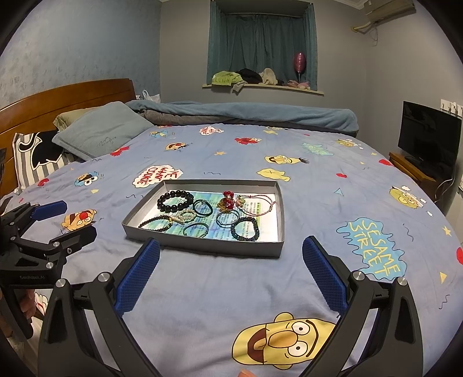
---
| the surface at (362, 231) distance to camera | 27.6 cm |
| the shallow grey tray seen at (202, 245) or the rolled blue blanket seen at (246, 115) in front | The shallow grey tray |
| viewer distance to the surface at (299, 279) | 21.3 cm |
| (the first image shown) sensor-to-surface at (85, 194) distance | 44.1 cm |
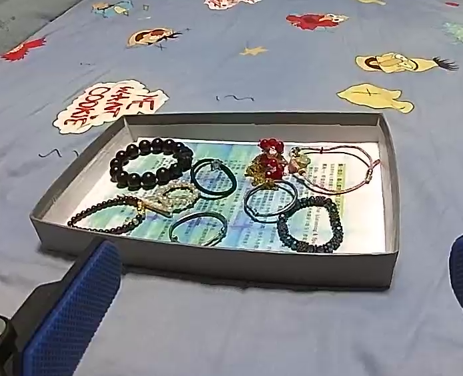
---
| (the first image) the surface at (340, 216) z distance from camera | 32.6 cm |
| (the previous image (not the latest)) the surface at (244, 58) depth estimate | 225.2 cm |
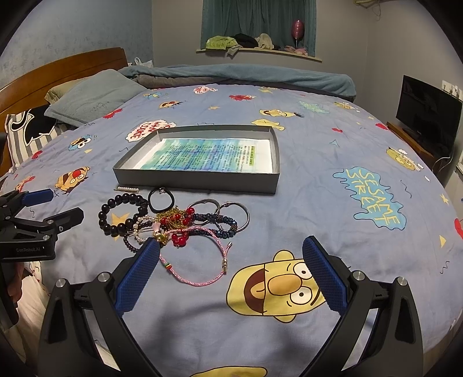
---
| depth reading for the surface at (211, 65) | 105.1 cm |
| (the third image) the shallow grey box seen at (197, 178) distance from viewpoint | 25.9 cm |
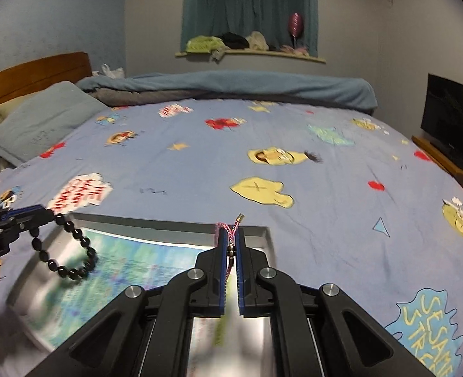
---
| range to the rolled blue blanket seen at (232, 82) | 92.0 cm |
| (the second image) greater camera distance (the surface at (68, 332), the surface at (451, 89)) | The surface at (451, 89) |
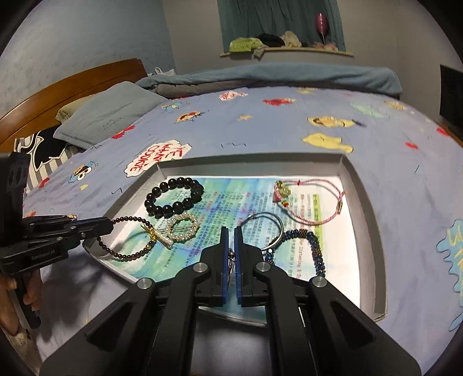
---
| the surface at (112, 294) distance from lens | 13.3 cm |
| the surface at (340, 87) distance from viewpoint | 72.3 cm |
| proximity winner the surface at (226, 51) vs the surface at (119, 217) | The surface at (119, 217) |
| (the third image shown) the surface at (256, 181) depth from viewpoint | 24.9 cm |
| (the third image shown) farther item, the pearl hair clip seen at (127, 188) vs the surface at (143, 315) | The pearl hair clip seen at (127, 188) |
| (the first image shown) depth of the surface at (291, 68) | 222.3 cm |
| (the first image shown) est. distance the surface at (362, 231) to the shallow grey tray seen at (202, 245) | 30.8 cm |
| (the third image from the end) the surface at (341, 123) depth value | 52.4 cm |
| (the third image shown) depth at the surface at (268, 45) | 173.2 cm |
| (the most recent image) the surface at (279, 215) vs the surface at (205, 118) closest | The surface at (279, 215) |
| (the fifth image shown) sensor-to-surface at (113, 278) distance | 15.1 cm |
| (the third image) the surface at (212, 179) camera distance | 25.6 cm |
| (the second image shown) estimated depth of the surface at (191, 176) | 40.1 cm |
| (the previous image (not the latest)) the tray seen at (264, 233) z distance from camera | 20.3 cm |
